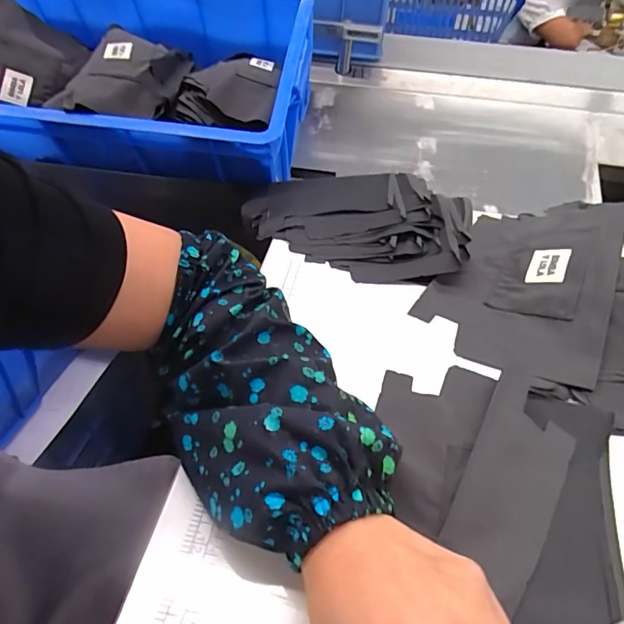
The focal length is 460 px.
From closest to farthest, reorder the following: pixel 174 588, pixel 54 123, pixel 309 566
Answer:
pixel 309 566 < pixel 174 588 < pixel 54 123

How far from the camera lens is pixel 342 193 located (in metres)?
0.594

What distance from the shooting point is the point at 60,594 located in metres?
0.321

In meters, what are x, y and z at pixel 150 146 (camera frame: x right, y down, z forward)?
(-0.211, -0.217, 0.603)

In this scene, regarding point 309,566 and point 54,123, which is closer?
point 309,566

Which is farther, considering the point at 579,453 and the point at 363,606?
the point at 579,453

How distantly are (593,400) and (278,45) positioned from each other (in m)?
0.729

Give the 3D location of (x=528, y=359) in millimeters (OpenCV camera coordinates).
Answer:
(186, 41, 397)

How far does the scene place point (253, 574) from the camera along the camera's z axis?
0.879 ft

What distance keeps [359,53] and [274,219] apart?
0.508m

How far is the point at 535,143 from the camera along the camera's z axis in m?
0.803

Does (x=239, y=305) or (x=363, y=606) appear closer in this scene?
(x=363, y=606)

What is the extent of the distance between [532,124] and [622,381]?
0.596 metres

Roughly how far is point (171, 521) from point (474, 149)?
2.508 feet

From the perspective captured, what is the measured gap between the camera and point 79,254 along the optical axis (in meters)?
0.292

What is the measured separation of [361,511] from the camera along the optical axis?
0.804 ft

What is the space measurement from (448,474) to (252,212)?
1.345 ft

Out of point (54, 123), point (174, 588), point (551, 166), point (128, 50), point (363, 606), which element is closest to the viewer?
point (363, 606)

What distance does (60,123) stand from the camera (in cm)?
59.2

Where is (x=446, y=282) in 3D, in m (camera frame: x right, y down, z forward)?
(0.141, -0.031, 0.485)

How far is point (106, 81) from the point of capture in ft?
1.997

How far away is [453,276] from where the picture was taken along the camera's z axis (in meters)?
0.489

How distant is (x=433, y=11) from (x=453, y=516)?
4.402 feet
